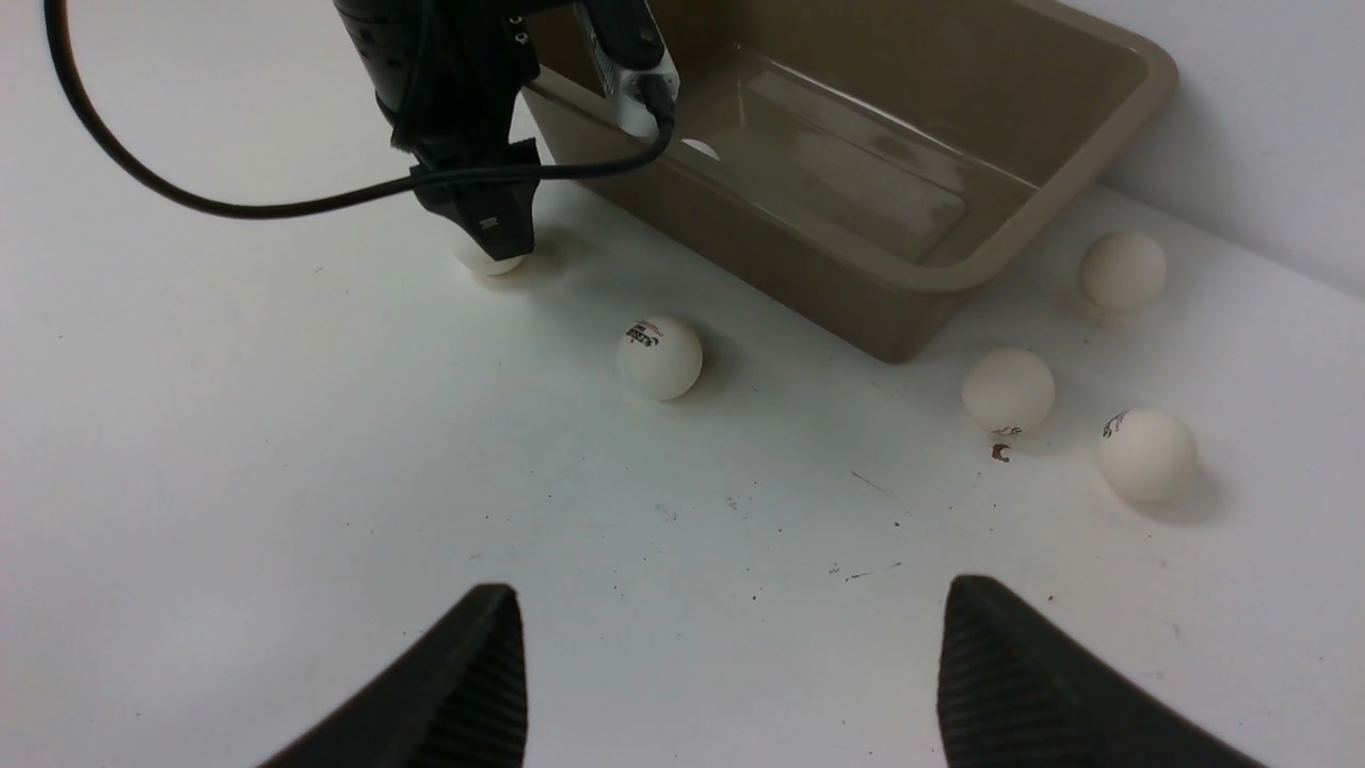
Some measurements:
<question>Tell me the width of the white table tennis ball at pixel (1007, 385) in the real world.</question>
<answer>3.9 centimeters</answer>
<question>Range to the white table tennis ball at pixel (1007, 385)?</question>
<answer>42.8 centimeters</answer>
